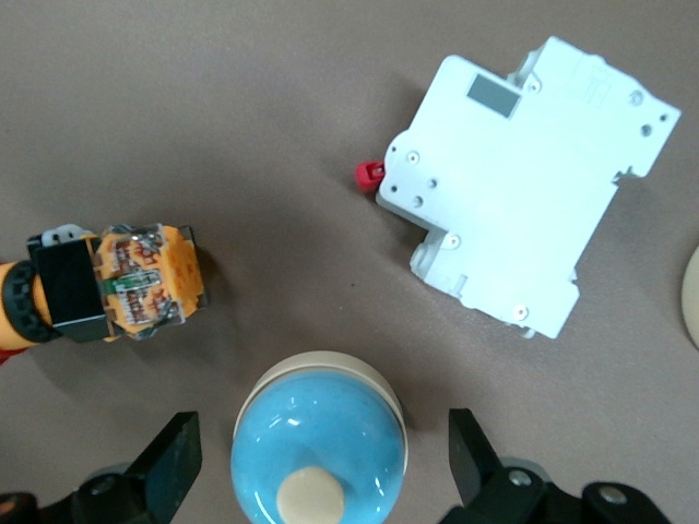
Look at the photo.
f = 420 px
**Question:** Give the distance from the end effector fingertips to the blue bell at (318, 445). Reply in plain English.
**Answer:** The blue bell at (318, 445) is located 3.8 centimeters from the end effector's fingertips.

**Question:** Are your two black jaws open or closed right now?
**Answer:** My jaws are open, with a wide gap between them.

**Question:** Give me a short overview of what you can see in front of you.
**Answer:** Several objects lie spread out on a plain brownish-grey surface. There is a white circuit breaker at the upper right, an orange and black device with a clear cover at the left, and a shiny blue dome with a cream rim and centre near the bottom. Part of a cream-coloured rounded object shows at the right edge, and my black jaws reach in from below.

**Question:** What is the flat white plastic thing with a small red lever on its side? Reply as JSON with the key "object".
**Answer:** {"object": "circuit breaker"}

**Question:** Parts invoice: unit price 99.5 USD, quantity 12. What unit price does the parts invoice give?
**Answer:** 99.5 USD

